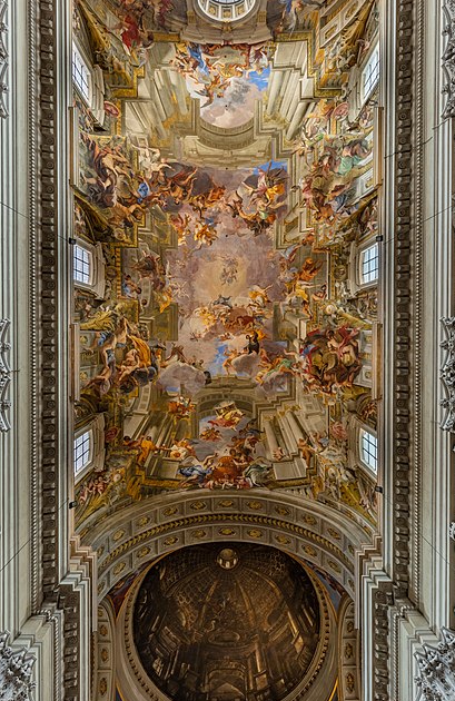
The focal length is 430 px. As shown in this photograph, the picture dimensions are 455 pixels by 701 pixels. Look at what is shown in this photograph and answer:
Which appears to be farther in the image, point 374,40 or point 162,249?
point 162,249

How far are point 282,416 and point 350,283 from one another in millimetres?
4739

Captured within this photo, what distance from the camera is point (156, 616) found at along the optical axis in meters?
15.5

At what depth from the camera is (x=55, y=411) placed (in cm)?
902

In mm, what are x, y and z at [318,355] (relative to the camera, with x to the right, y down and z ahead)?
(2610, 129, 12362)

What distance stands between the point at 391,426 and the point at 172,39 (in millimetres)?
11280

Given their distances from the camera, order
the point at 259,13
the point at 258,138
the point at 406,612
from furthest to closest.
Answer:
the point at 258,138, the point at 259,13, the point at 406,612

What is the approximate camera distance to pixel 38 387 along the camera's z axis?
28.3 feet

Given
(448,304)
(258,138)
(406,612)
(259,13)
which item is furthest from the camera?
(258,138)

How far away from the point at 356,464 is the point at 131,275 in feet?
27.6

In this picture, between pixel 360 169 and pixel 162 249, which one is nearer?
pixel 360 169

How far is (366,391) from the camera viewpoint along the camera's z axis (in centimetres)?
1109

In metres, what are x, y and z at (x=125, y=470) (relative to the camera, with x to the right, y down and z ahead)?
(-2.95, 3.43, 12.54)

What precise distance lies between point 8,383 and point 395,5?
10176 mm

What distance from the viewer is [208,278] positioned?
13676 mm

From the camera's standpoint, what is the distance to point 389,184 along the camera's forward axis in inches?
346

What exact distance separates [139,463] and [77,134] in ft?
29.2

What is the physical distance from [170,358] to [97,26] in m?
8.88

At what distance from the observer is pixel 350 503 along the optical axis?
1195 centimetres

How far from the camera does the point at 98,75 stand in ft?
35.3

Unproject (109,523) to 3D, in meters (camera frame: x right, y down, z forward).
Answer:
(-3.26, 4.77, 12.09)

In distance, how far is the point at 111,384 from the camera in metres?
12.1

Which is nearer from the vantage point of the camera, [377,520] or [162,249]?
[377,520]
